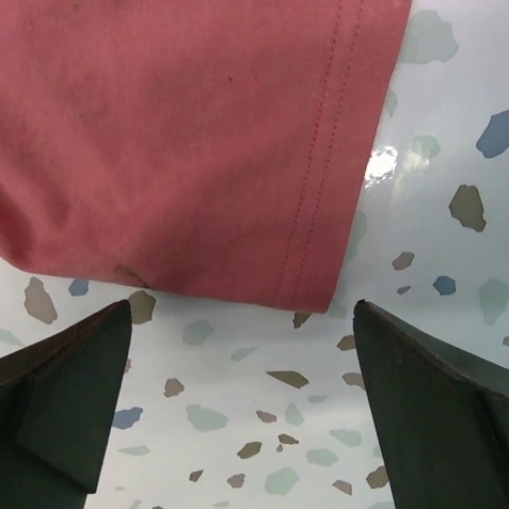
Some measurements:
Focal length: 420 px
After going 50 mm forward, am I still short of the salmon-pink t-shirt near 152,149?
No.
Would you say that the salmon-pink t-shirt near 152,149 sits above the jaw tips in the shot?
Yes.
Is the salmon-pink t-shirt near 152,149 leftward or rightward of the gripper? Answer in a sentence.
The lateral correction needed for the salmon-pink t-shirt near 152,149 is to the left.
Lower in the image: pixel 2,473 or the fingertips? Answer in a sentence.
In the image, pixel 2,473 appears lower than the fingertips.
